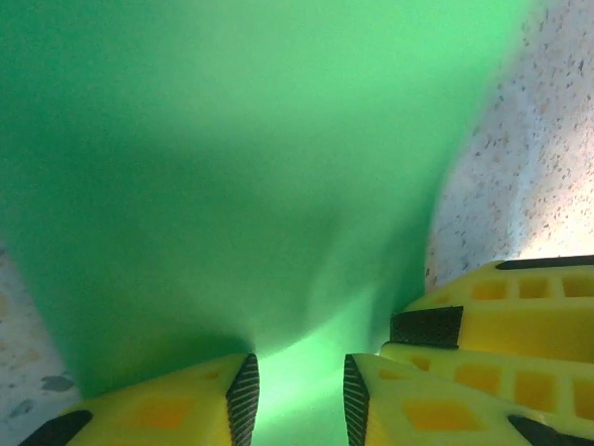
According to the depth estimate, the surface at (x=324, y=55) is 8 cm from the camera.
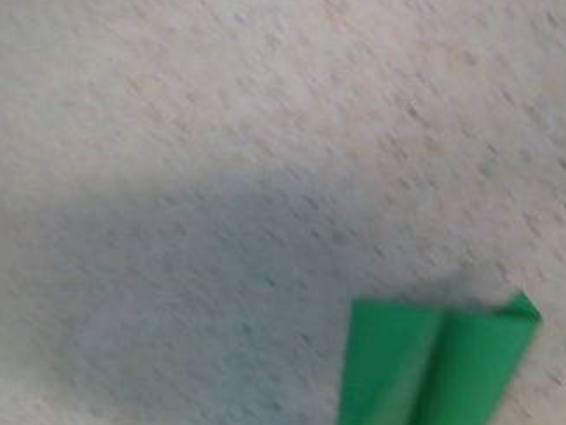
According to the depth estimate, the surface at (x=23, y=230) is 51 cm from the camera.
